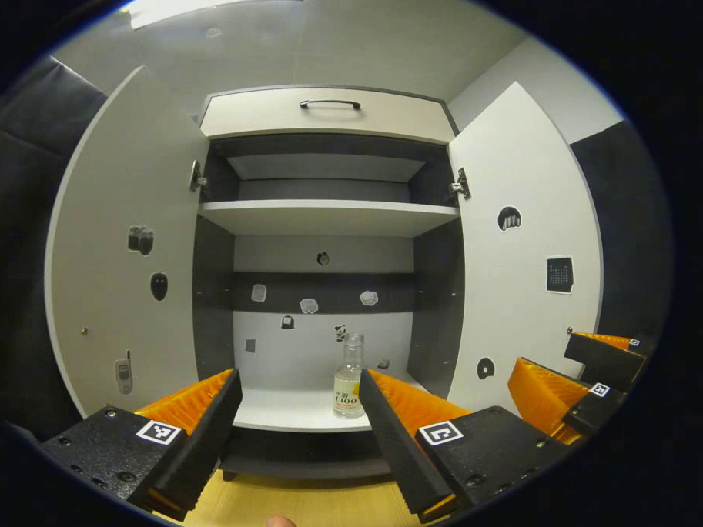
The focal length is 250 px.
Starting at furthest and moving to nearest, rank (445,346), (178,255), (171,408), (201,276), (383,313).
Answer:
(383,313) → (445,346) → (201,276) → (178,255) → (171,408)

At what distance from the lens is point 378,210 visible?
0.430 m

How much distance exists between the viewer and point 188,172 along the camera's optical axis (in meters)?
0.299

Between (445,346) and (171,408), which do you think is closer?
(171,408)

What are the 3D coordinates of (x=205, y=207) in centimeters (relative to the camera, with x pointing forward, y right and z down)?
(36.4, -25.1, -11.5)

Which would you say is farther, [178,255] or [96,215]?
[178,255]

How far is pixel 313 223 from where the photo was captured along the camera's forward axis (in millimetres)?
514

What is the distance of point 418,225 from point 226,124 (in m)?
0.465

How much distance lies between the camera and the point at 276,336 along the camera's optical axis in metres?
0.599

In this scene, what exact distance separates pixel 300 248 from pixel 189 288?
33.6 cm

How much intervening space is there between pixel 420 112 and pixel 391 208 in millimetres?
248

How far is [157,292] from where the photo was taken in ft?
0.773

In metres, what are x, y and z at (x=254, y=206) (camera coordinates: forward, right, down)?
(0.384, -0.161, -0.112)

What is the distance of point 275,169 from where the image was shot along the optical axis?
0.550 meters

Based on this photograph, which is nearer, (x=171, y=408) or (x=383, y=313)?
(x=171, y=408)

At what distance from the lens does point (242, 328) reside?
0.586m

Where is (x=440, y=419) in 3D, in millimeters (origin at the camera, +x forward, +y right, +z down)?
(85, 45, 78)

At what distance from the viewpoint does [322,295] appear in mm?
628

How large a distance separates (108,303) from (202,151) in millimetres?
338

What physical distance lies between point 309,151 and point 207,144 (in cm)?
20.8

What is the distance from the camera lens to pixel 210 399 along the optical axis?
0.093 meters

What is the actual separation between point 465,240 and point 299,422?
48.0 cm

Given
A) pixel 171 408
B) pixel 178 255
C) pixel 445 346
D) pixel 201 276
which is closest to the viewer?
pixel 171 408
